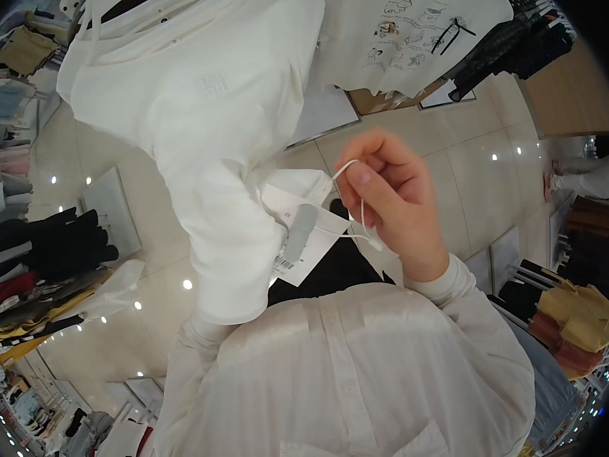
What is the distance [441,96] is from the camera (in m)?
1.22

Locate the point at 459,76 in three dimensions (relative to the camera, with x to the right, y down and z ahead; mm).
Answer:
(640, -618, 637)

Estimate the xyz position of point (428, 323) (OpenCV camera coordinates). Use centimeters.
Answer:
(12.9, 9.5, 20.2)

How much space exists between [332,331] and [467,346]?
0.15 metres

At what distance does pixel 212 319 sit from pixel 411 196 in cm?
20.9

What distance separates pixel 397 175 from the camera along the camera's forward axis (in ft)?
0.50

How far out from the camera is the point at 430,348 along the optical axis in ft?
0.58

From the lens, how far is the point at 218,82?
276mm

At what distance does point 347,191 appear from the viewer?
0.15 m

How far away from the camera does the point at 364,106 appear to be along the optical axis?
113.7 centimetres

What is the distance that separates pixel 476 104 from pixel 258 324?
80.10 inches

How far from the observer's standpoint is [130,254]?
4.309 feet

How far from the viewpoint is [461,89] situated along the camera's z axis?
26.55 inches

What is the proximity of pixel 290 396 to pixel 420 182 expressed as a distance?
19.6cm

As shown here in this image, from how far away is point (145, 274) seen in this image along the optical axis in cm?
134.5

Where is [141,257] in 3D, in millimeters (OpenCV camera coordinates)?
(-1119, 190, 1321)
